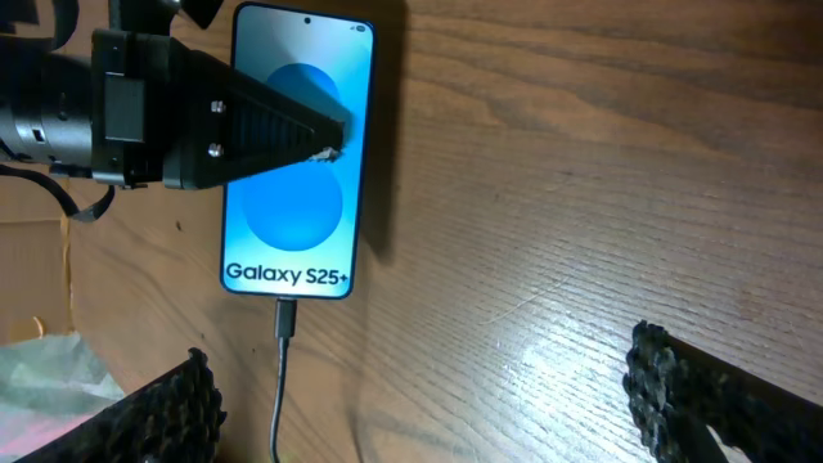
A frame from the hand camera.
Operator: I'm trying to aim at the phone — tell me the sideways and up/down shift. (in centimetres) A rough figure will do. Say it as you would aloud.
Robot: left: six centimetres, up: seven centimetres
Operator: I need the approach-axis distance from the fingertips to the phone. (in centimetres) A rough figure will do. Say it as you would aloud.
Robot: seventeen centimetres
